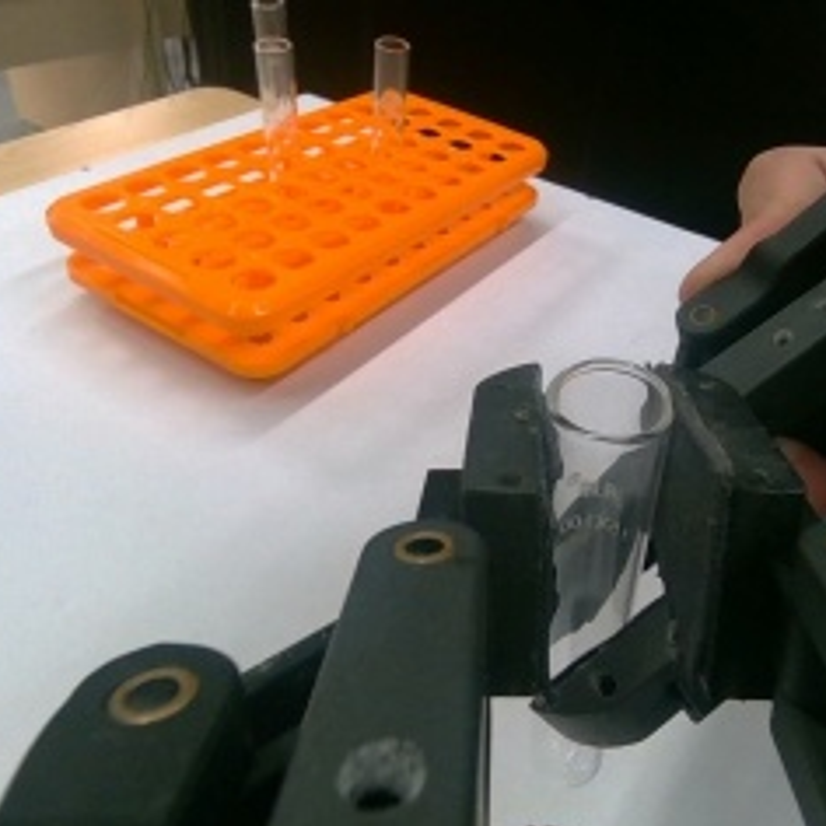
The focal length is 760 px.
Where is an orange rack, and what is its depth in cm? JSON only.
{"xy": [250, 260], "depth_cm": 31.4}
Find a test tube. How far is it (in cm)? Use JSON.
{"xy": [271, 47], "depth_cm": 31.9}
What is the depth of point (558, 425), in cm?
9.5
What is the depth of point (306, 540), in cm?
27.1
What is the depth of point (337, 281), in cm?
32.4
